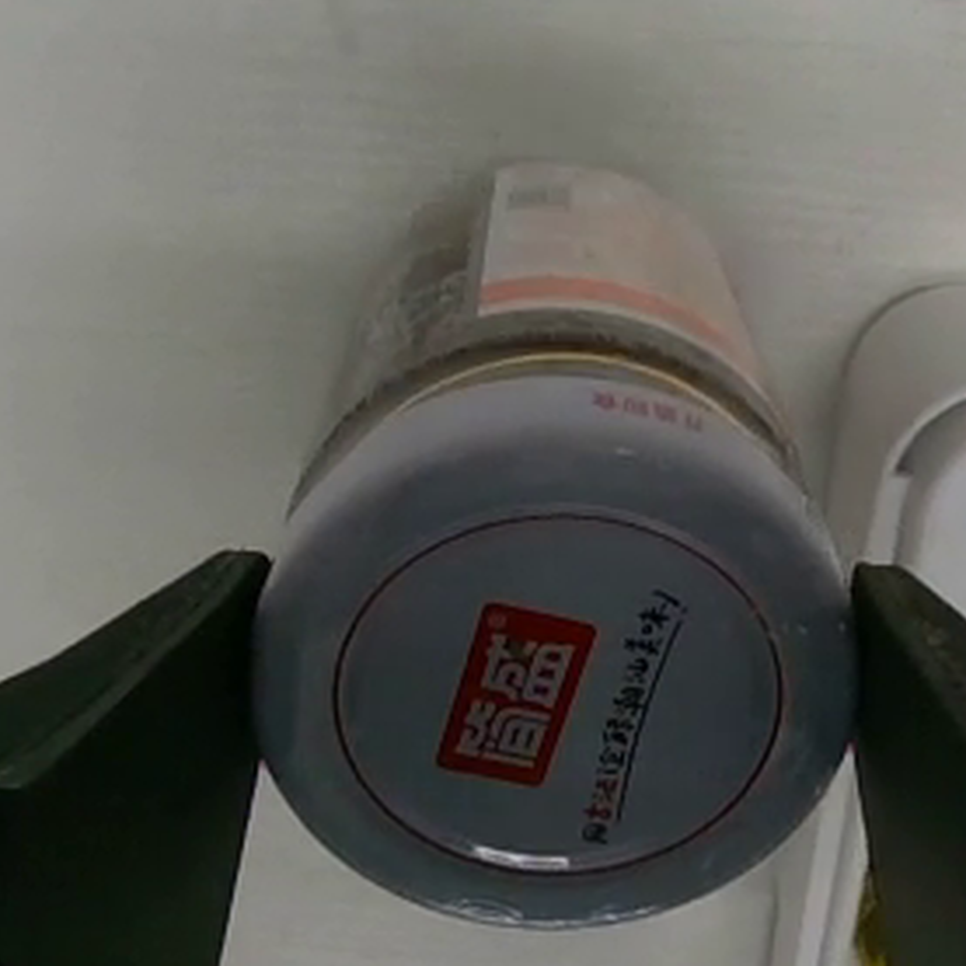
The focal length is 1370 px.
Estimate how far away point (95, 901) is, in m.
0.10
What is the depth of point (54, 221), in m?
0.24
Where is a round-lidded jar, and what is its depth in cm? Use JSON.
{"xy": [552, 625], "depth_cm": 12.8}
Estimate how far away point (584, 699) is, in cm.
13.1
